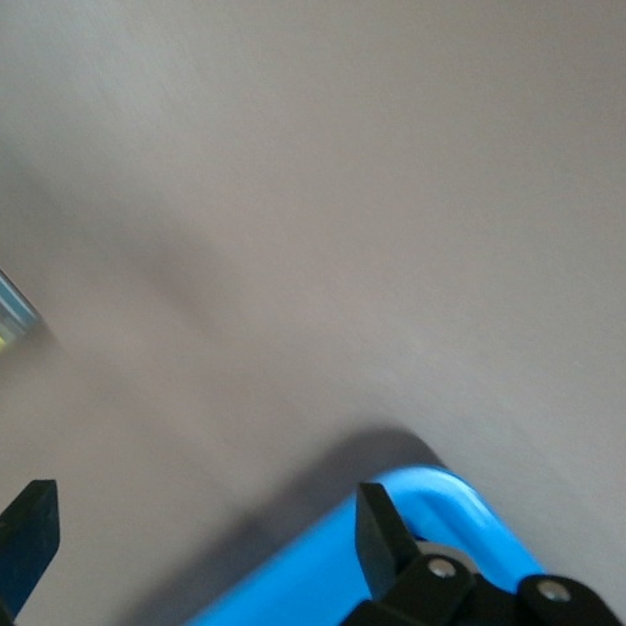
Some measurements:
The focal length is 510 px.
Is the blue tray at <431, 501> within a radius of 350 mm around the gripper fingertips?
Yes.
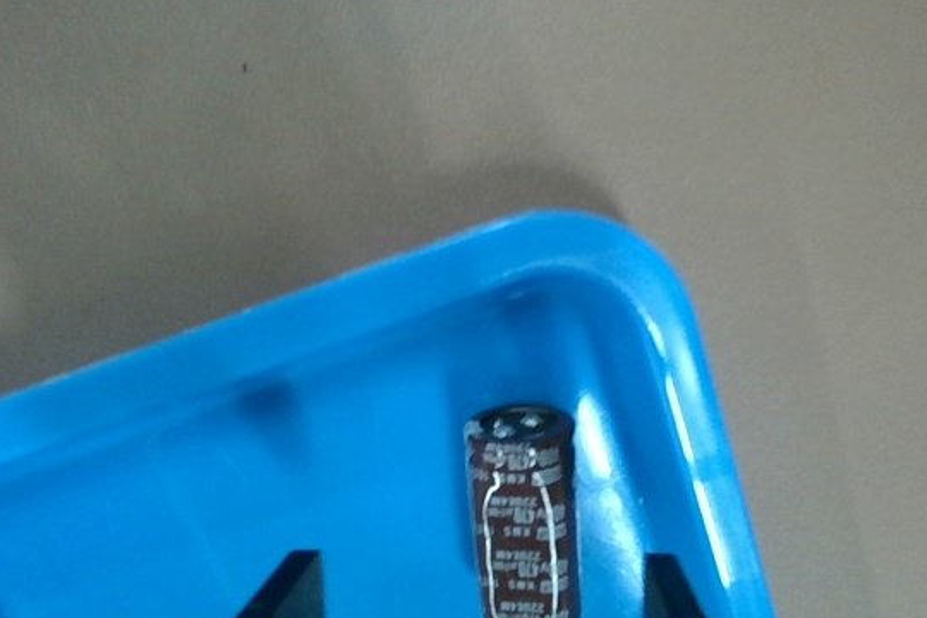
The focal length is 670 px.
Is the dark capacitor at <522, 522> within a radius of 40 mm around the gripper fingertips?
Yes.
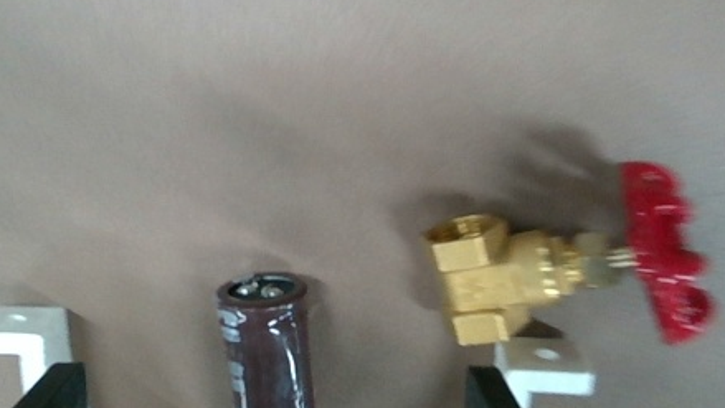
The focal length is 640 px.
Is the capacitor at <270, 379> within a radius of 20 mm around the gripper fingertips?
No.
